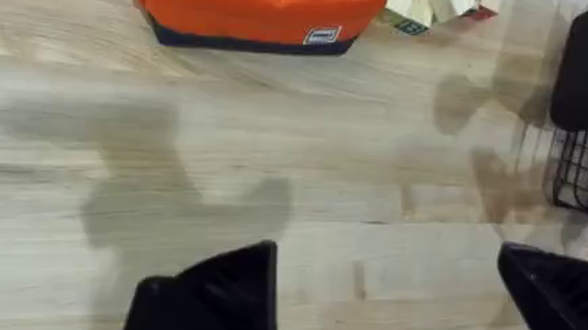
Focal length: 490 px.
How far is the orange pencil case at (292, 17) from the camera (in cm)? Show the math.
Actual span ≈ 21.2 cm
Edges: (150, 17), (374, 17)
Span in the image = 374 - 150 = 224 px
Depth = focal length × actual span / span in the image = 490 × 21.2 / 224 = 46.4 cm
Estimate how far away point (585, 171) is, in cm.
69.2
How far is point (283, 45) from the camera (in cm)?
50.2
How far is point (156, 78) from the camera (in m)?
0.475
